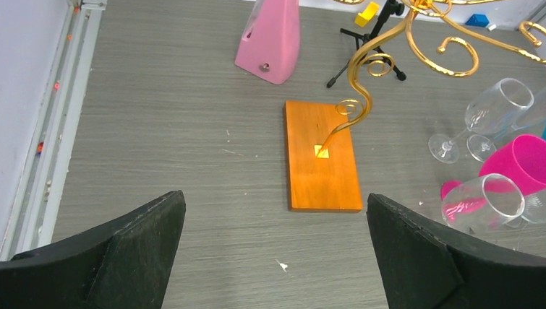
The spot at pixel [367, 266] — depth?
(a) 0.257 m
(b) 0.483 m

(b)

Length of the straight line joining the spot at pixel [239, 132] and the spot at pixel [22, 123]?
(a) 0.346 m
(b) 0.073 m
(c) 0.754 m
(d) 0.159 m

(a)

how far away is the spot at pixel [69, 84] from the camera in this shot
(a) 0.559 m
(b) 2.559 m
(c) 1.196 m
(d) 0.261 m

(a)

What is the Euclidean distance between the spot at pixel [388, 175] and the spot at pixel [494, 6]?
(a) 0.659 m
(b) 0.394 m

(a)

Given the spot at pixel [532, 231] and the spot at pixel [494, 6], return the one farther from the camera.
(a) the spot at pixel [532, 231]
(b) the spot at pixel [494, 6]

(b)

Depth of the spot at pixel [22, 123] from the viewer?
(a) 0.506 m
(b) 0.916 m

(a)

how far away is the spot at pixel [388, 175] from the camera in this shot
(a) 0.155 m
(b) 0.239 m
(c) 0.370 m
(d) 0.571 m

(d)

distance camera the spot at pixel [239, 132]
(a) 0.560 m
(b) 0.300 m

(a)

